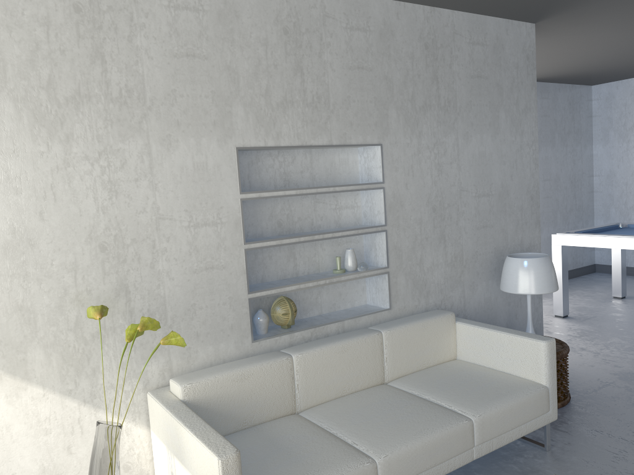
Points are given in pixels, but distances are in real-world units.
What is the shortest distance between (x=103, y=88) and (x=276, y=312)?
139 centimetres

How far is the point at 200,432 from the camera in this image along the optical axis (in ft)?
6.62

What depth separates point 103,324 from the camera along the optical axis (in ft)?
7.81

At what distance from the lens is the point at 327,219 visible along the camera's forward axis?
327 centimetres

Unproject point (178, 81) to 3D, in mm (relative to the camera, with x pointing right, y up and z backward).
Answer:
(-634, 717, -2517)

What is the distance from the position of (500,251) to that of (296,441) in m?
2.17

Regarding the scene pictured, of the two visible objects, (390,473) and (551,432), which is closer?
(390,473)

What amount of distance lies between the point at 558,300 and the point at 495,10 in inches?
118

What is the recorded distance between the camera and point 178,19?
2504mm

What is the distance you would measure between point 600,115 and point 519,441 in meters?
5.67

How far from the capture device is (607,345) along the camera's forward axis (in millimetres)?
4457

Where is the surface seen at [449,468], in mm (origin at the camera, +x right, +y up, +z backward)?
(587, -1022, -2426)

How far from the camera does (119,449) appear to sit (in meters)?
2.00

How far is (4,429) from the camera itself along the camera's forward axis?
2.19 m

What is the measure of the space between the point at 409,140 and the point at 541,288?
1196 mm

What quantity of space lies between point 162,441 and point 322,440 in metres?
0.68

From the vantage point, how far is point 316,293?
325 centimetres

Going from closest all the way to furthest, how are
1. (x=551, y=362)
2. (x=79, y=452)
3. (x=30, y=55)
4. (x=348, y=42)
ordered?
(x=30, y=55)
(x=79, y=452)
(x=551, y=362)
(x=348, y=42)

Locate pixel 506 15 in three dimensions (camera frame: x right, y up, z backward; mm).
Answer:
(1273, 1489, -3683)

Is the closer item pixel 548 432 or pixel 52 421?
pixel 52 421

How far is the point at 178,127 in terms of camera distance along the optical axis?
2525 mm

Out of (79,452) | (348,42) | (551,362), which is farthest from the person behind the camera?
(348,42)

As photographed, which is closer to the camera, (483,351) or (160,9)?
(160,9)
